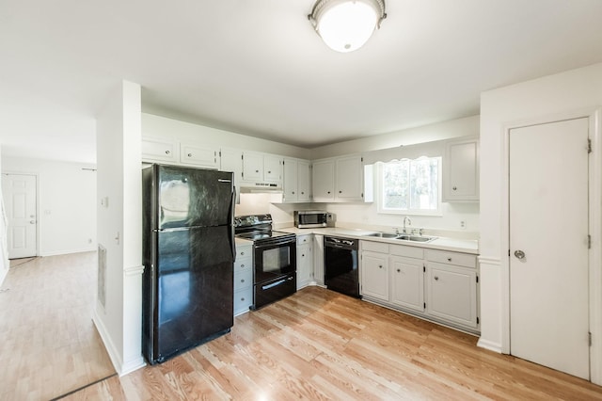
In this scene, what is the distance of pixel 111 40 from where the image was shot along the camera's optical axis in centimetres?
158

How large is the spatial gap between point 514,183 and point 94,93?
4.03 metres

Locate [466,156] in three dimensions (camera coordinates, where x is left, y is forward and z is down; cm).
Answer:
(-194, 288, -51)

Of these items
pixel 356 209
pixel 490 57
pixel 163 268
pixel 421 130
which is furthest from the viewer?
pixel 356 209

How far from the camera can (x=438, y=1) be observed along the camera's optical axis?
1.28m

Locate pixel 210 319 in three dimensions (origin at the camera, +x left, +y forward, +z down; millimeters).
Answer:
(927, 2500, 1215)

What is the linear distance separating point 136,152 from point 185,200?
1.90ft

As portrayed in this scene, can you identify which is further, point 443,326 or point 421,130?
point 421,130

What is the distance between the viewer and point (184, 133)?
315cm

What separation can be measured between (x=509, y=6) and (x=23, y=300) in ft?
20.2

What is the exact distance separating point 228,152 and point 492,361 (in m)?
3.62

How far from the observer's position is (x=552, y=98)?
81.7 inches

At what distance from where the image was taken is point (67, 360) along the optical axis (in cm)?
224

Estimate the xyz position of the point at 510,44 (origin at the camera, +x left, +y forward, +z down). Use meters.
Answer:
(-1.41, 1.64, -1.05)

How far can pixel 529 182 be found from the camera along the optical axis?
2186mm

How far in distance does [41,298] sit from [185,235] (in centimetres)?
328

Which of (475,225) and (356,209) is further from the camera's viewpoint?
(356,209)

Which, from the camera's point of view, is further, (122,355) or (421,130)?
(421,130)

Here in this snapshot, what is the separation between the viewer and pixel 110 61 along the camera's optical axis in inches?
71.4

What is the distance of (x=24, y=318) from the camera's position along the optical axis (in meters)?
3.02

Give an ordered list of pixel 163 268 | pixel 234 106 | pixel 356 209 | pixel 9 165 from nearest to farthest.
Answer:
1. pixel 163 268
2. pixel 234 106
3. pixel 356 209
4. pixel 9 165

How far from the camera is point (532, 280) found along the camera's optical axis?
7.12ft

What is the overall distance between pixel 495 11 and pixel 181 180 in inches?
99.1
